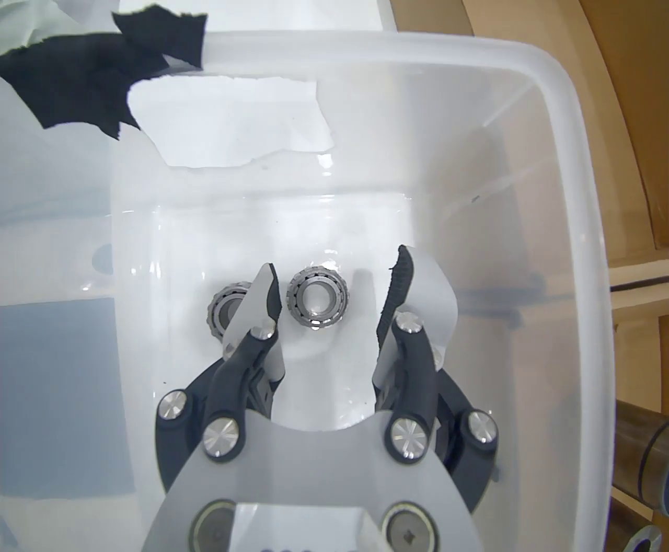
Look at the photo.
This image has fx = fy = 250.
Q: the steel roller bearing near x=316, y=299, width
(in cm) Leave out the unit.
A: 3.6
